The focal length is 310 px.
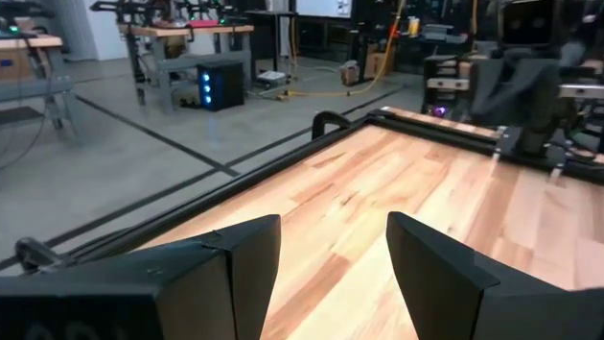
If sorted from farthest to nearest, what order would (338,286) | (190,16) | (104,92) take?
(104,92)
(190,16)
(338,286)

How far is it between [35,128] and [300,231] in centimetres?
338.9

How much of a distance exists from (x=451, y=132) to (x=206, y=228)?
63.0cm

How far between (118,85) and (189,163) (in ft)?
8.803

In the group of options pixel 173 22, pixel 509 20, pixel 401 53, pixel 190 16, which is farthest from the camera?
pixel 401 53

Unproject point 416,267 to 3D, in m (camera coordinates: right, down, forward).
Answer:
(0.030, 0.026, 0.081)

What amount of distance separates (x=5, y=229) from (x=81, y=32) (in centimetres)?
410.9

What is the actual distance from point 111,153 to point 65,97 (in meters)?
0.573

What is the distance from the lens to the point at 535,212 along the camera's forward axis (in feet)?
1.632

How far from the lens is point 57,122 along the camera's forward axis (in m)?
2.753

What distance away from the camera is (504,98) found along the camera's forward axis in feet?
0.844

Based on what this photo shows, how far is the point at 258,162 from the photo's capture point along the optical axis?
2.376 meters

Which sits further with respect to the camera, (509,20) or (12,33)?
(12,33)

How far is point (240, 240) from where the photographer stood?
74 millimetres

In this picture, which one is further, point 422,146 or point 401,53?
point 401,53

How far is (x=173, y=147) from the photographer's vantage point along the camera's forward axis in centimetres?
257.5

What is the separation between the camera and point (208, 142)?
2677mm

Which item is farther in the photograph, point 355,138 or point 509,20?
point 355,138

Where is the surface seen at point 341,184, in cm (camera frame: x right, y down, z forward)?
(7.1, 2.7, 55.3)

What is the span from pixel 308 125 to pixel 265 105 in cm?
77.9

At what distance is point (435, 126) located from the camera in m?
0.803

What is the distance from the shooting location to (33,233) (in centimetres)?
160.2

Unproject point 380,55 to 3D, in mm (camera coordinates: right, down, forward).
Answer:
(1112, -1629, 4415)
